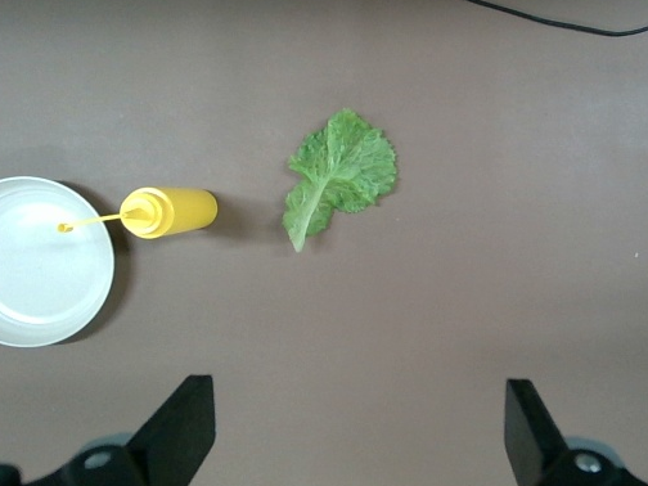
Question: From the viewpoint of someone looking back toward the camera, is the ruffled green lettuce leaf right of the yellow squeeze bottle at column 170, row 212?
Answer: No

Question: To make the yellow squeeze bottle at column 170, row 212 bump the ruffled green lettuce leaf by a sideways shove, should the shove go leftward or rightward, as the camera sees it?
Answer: Rightward

